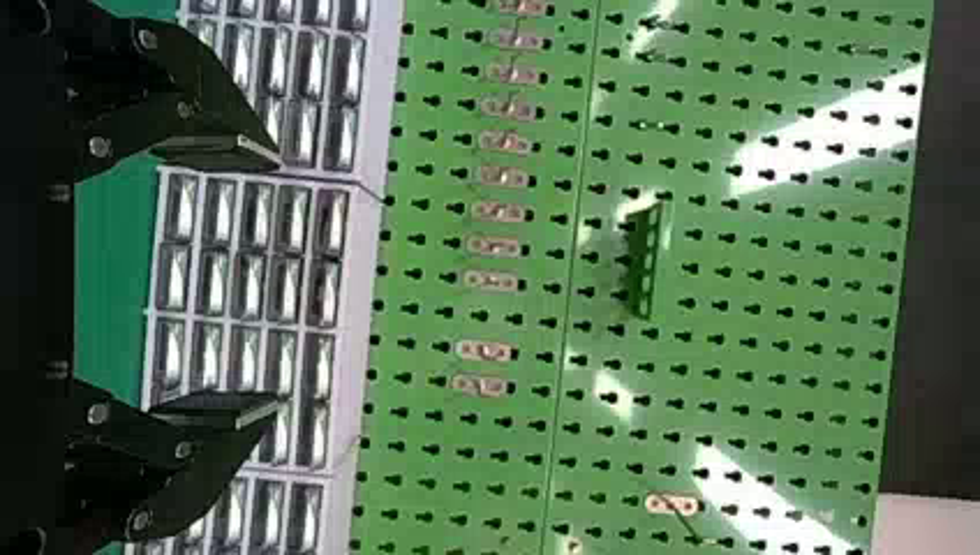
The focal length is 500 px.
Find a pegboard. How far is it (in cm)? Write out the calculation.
Position in the image: (669, 431)
Edges: (382, 252), (898, 299)
Apparent size = √((898 - 382)² + (299 - 252)²) = 518 px
Real size ≈ 76.3 cm
Distance = focal length · real size / apparent size = 500 · 76.3 / 518 = 73.6 cm
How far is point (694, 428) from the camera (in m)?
0.731
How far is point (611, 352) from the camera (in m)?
0.725
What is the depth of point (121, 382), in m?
0.530
